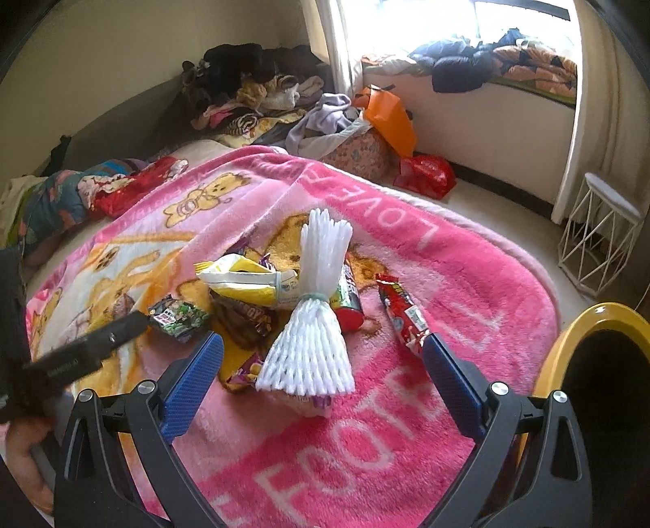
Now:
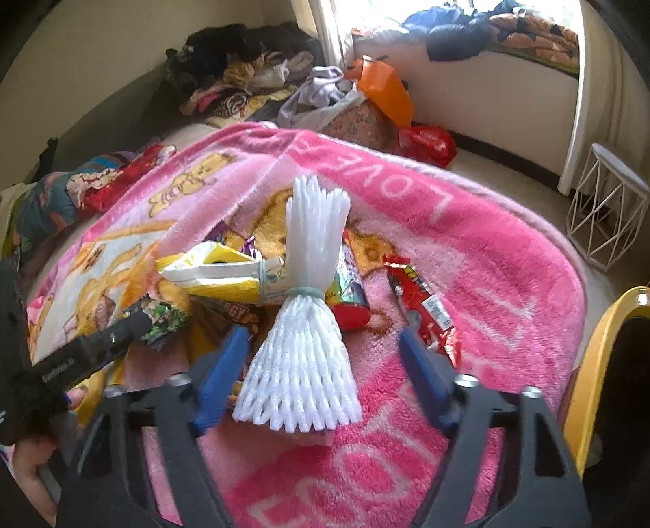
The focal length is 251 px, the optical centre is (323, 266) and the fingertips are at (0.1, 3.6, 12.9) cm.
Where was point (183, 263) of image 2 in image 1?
[214, 269]
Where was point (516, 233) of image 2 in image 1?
[492, 259]
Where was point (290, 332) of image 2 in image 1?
[303, 324]
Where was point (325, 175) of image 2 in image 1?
[331, 204]
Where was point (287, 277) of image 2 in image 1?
[299, 286]
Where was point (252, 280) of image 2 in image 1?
[270, 287]
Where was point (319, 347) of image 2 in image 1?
[325, 336]
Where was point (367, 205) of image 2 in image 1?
[365, 233]
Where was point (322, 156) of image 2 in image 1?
[329, 186]
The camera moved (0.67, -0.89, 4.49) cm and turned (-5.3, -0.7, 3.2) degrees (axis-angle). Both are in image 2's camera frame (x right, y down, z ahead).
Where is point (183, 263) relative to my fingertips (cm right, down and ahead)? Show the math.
In image 1: (214, 269)
Lens distortion: too large to triangulate
Depth by eye ≈ 15.3 cm
Right of the camera ≈ -9.7 cm
Down from the camera ≈ -0.2 cm
From the fingertips = (right, down, depth) − fingertips = (-9.7, -0.2, 15.3) − (0.1, 3.6, 12.9) = (-9.8, -3.8, 2.4) cm
Is that point where the fingertips would close? no
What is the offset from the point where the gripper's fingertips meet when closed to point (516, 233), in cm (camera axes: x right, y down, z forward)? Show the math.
In image 1: (492, 259)
Lens distortion: too large to triangulate
Depth by eye ≈ 17.5 cm
Right of the camera ≈ 17.5 cm
Down from the camera ≈ -3.0 cm
From the fingertips = (right, down, depth) − fingertips = (17.5, -3.0, 17.5) − (0.1, 3.6, 12.9) = (17.4, -6.6, 4.6) cm
Is that point where the fingertips would close? no
